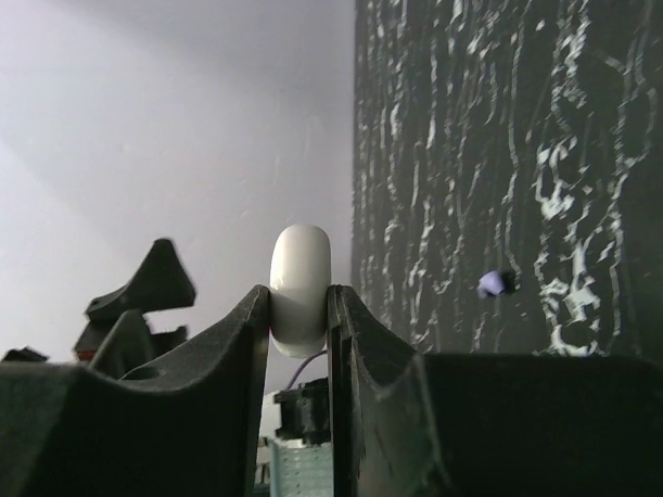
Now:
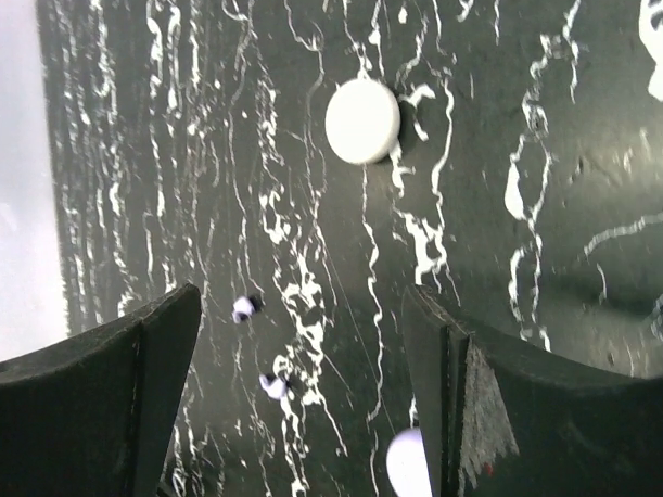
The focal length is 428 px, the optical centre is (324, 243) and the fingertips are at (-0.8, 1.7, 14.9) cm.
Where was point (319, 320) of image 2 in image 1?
[586, 344]
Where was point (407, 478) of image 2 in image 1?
out of view
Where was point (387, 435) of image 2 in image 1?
out of view
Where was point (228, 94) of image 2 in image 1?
out of view
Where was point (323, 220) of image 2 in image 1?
[629, 206]
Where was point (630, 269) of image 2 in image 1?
out of view
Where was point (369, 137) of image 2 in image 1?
out of view
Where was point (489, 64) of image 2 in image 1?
out of view
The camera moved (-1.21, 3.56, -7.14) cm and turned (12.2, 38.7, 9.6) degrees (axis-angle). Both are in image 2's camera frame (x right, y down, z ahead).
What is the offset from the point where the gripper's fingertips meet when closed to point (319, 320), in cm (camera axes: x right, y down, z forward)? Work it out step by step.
Same point in image 1: (586, 344)
Lens distortion: small
Without the rotation = (586, 344) rotated by (-12.2, -38.7, -9.6) degrees = (294, 406)
Disparity in y = 406 - 320 = 86 px
Pixels from centre = 406 - 243 = 163 px
Depth = (focal length · move down - pixels from centre · move ahead) / disparity = (428 · 3.56 - 163 · (-7.14)) / 86 = (1523.68 - (-1163.82)) / 86 = 2687.5 / 86 = 31.2 cm
Right of the camera = (x - centre x) · depth / focal length = (319 - 324) · 31.2 / 428 = -0.4 cm
Down from the camera = (y - centre y) · depth / focal length = (320 - 243) · 31.2 / 428 = 5.6 cm
Offset = (right, down, depth) - fingertips = (-0.4, 5.6, 31.2) - (-0.8, 1.7, 14.9) = (0.4, 3.9, 16.3) cm
Would closing now pinch that exact spot? no
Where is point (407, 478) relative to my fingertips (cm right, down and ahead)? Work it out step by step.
Same point in image 1: out of view, so can't triangulate
Depth by eye ≈ 24.5 cm
Right of the camera = (x - centre x) · depth / focal length = (407 - 324) · 24.5 / 428 = 4.8 cm
Down from the camera = (y - centre y) · depth / focal length = (478 - 243) · 24.5 / 428 = 13.5 cm
Offset = (right, down, depth) - fingertips = (4.8, 13.5, 24.5) - (-0.8, 1.7, 14.9) = (5.6, 11.8, 9.6) cm
Would closing now pinch that exact spot? no
